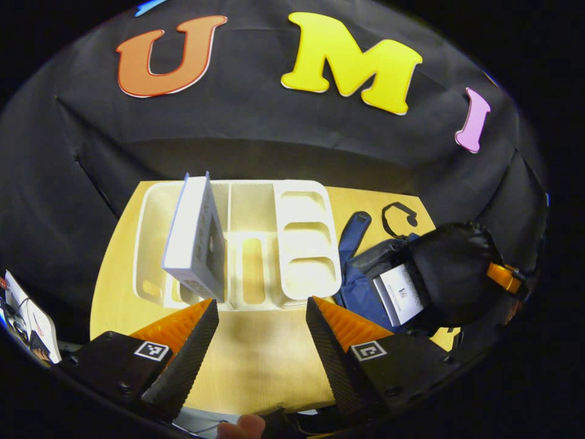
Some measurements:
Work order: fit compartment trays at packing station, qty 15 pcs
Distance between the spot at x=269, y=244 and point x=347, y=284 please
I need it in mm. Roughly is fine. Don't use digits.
Two hundred eighteen millimetres
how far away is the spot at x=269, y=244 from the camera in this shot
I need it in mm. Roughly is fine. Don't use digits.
Four hundred sixty-five millimetres
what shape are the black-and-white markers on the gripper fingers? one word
Square
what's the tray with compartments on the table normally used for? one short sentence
It's used for keeping items sorted and organised.
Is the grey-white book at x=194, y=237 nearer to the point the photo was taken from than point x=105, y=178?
Yes
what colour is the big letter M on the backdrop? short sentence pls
The letter M is yellow.
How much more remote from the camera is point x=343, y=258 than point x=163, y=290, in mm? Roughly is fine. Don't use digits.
One hundred fifty-eight millimetres
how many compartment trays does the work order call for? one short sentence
The work order calls for 15 pcs.
